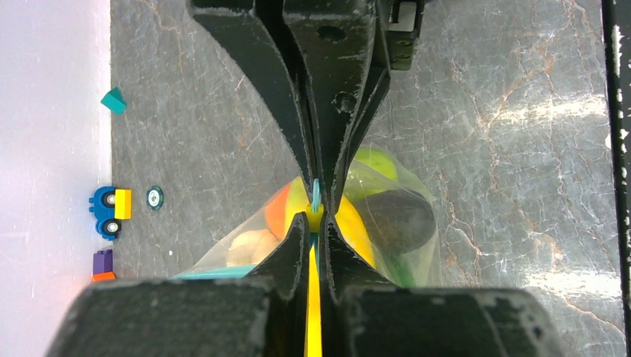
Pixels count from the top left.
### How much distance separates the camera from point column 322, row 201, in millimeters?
Around 156 millimeters.

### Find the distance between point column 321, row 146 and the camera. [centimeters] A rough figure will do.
Close to 13 centimeters.

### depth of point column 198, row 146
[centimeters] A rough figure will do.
About 49 centimeters from the camera.

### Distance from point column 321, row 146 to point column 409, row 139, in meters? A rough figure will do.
About 0.24 meters, straight-line.

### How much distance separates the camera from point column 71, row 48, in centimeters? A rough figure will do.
About 55 centimeters.

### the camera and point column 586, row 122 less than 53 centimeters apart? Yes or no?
yes

